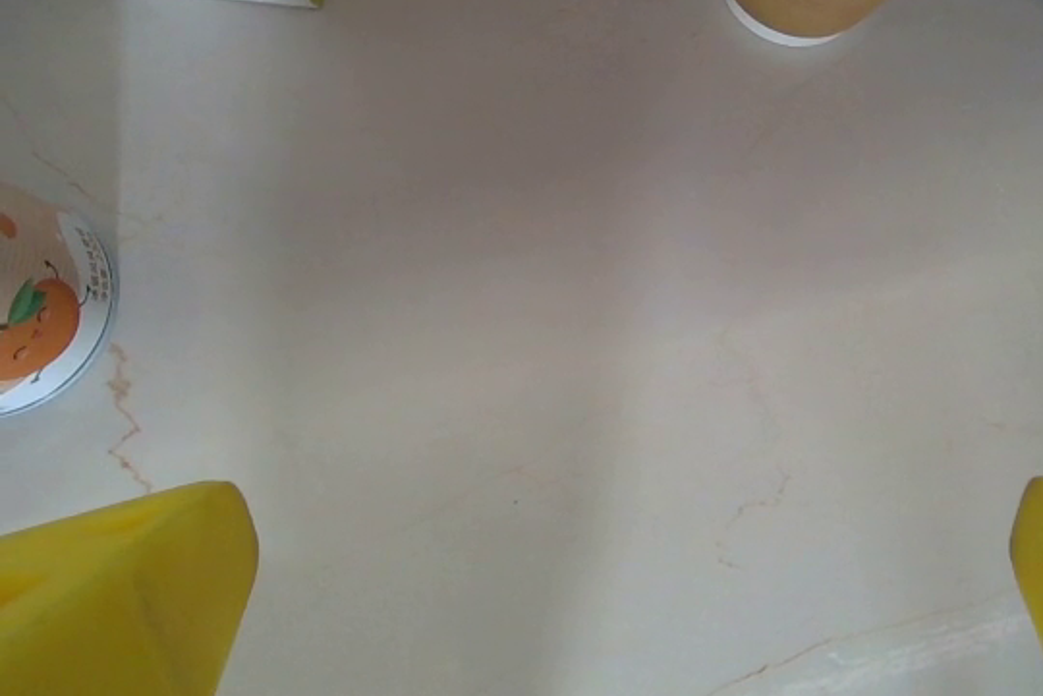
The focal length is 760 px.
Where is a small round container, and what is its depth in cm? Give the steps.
Location: (58, 277)
Opposite edges: (57, 209), (57, 393)
Apparent size = 393 − 209 = 184 px
Actual size ≈ 5.9 cm
Distance = focal length × actual size / apparent size = 760 × 5.9 / 184 = 24.4 cm
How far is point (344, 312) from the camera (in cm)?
26.2
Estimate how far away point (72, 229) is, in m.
0.241
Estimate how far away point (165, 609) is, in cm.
7.9
